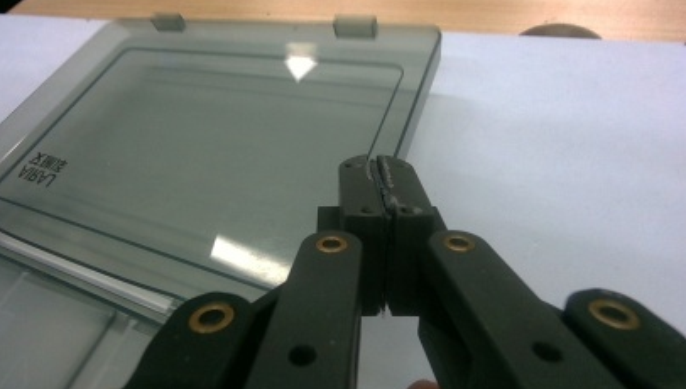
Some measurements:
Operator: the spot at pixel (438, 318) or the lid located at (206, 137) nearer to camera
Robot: spot at pixel (438, 318)
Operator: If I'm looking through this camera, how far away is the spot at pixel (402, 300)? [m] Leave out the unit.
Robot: 0.086
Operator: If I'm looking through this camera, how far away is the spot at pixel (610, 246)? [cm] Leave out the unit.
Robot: 12.2
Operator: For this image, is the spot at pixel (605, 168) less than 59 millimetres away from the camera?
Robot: No
